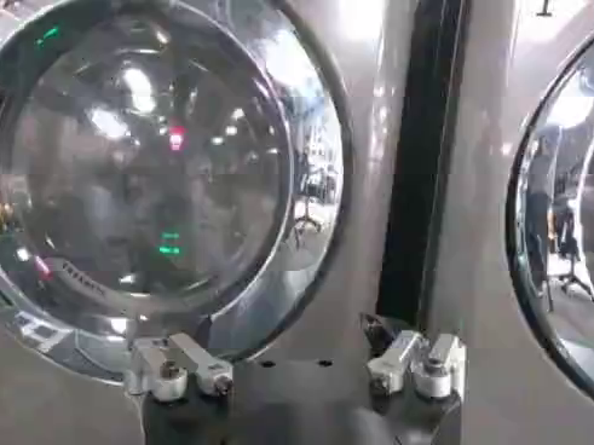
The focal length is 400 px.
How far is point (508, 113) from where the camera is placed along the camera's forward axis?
59.5 cm

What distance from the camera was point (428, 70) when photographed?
624 millimetres

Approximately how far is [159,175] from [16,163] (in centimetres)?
20.8

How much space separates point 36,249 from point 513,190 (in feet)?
2.33

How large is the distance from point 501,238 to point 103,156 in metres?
0.59

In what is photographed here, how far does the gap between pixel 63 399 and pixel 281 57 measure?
1.935 feet

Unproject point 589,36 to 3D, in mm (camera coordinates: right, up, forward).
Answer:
(404, 256, 582)

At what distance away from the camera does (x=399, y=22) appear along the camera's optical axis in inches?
22.93

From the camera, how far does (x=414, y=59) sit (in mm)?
617

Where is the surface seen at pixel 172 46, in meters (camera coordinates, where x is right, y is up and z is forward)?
(-0.171, 0.240, 0.539)

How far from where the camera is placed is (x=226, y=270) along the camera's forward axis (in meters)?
0.60

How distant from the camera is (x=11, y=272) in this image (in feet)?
1.80

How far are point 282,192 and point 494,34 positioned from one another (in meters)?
0.37

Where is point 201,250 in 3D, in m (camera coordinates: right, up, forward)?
(-0.146, -0.043, 0.600)

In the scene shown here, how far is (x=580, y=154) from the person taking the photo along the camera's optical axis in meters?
0.60

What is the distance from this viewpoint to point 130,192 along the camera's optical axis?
586mm

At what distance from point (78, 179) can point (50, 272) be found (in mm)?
147

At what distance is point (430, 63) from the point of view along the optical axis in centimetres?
62.2
